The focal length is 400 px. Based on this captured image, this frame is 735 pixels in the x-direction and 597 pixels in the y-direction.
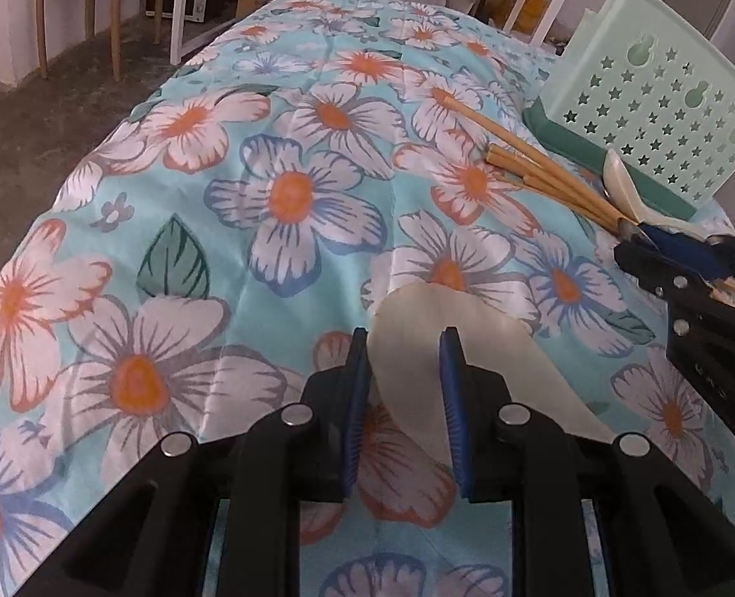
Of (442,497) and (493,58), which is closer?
(442,497)

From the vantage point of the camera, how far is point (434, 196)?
0.165 meters

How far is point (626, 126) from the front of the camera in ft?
0.729

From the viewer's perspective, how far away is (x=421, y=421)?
0.362 ft

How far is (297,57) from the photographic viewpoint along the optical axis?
0.214 m

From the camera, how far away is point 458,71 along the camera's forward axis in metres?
0.251

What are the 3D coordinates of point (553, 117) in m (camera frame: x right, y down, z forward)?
(0.130, -0.125, 0.237)

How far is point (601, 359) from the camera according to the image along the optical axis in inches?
5.48

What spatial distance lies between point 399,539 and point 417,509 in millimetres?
10

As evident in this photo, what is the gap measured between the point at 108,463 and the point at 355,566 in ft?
0.213

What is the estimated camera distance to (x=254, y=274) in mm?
121

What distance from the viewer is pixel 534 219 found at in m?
0.181

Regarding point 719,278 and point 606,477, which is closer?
point 606,477

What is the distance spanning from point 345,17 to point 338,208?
25.7 centimetres

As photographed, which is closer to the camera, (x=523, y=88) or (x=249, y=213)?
(x=249, y=213)

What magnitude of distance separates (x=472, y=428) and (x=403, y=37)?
0.311 m

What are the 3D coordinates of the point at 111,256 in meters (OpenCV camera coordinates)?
(-0.083, -0.010, 0.109)

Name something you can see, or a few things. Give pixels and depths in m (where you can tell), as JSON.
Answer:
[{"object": "large cream rice paddle", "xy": [436, 331]}, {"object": "chopsticks", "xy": [540, 170], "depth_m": 0.198}, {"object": "blue floral cloth", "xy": [209, 234], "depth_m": 0.123}]
